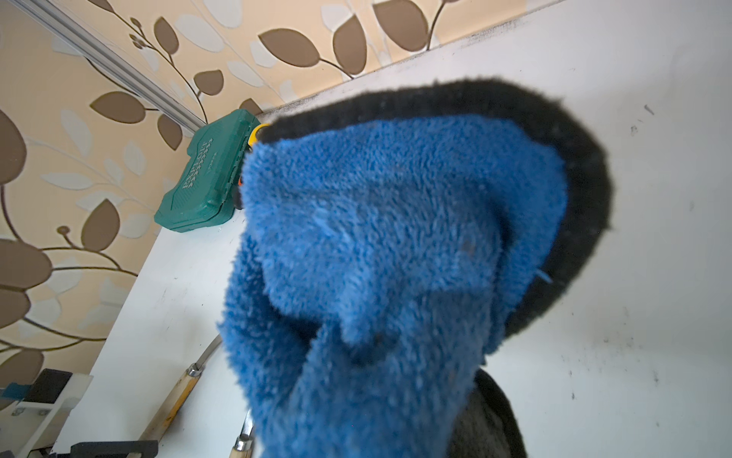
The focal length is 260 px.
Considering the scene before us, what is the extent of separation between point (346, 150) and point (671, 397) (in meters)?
0.259

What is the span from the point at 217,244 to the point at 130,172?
14.62 inches

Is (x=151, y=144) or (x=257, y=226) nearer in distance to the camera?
(x=257, y=226)

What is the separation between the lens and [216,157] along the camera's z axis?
1.663 feet

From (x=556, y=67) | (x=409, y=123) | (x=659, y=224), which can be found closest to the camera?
(x=409, y=123)

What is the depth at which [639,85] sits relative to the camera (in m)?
0.258

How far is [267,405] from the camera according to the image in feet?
0.206

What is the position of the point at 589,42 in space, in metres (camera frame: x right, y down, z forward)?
(0.260, -0.201, 0.305)

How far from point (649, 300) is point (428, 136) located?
24.4 cm

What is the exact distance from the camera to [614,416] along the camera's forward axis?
0.575 ft

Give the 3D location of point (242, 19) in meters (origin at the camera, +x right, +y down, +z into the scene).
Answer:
(-0.237, -0.348, 0.468)

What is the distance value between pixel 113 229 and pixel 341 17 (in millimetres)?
674

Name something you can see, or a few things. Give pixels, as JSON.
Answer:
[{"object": "bunched blue rag", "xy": [376, 237]}]

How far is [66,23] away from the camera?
0.525 metres

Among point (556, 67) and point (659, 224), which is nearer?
point (659, 224)

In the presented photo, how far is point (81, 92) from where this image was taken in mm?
562

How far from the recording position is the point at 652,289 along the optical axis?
19.3 cm

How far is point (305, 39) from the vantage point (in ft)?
1.568
